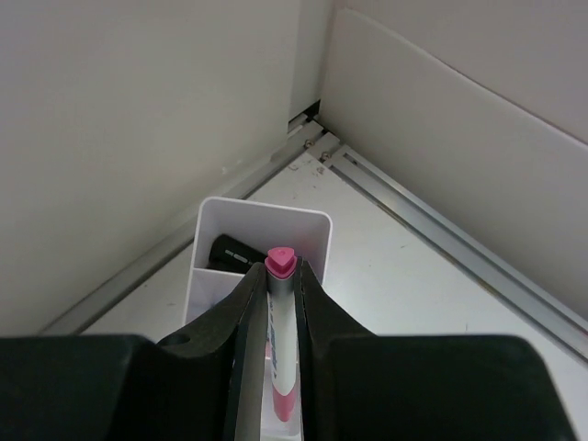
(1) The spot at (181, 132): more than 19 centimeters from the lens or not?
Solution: Yes.
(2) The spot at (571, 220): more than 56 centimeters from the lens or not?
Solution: No.
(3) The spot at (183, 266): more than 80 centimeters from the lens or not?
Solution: No.
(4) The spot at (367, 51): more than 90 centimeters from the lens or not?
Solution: No.
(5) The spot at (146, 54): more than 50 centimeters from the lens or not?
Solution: No.
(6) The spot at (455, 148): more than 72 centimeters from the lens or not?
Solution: No.
